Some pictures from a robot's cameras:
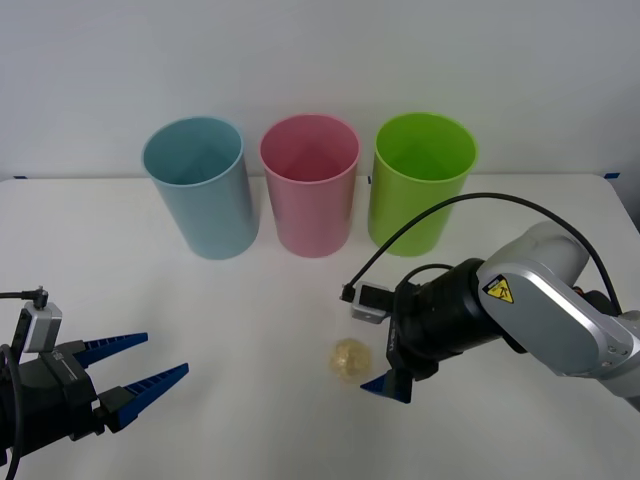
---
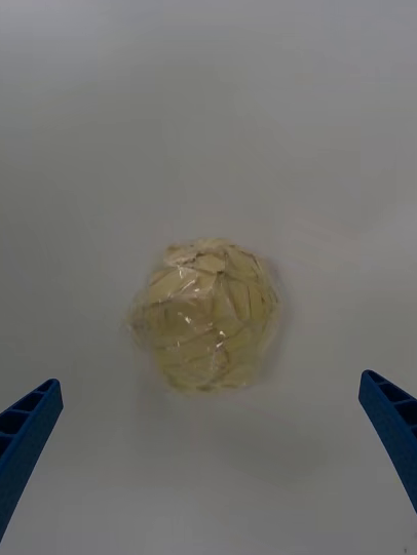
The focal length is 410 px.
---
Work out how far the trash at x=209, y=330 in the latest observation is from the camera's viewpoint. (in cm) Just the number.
15.0
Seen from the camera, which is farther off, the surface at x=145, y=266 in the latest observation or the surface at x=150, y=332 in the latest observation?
surface at x=145, y=266 in the latest observation
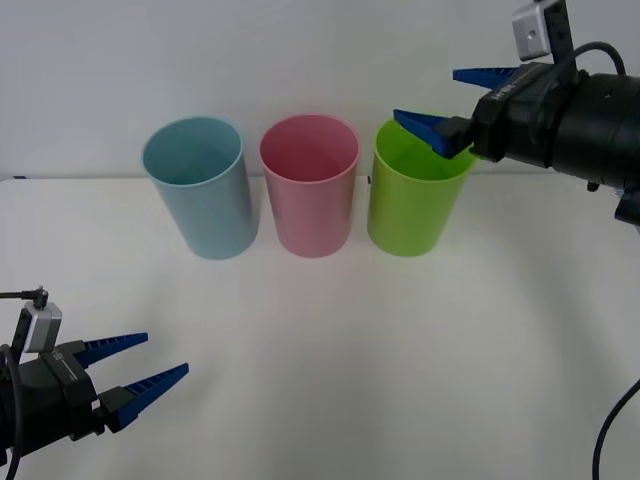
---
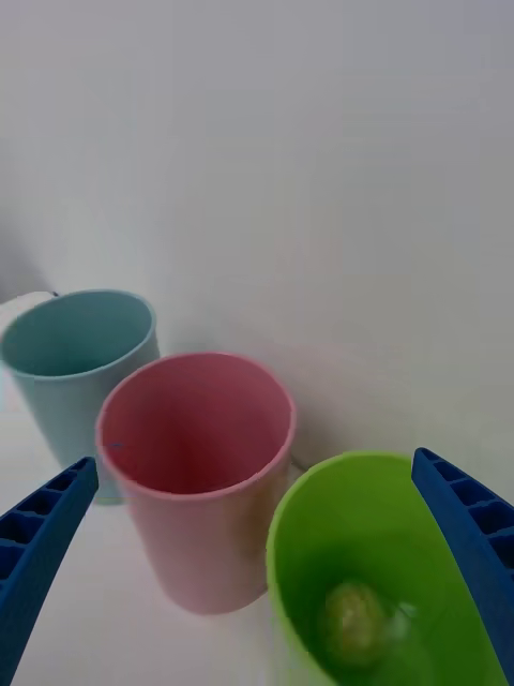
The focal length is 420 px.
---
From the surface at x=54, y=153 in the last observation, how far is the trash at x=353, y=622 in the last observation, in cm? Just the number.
69.3
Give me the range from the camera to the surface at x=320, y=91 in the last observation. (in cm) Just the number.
30.2
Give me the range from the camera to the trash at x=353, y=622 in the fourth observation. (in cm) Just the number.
35.2
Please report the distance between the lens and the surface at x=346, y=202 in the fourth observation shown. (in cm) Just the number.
32.8
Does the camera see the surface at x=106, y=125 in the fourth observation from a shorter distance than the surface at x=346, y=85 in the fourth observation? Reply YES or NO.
NO
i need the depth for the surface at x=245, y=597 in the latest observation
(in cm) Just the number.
42.3
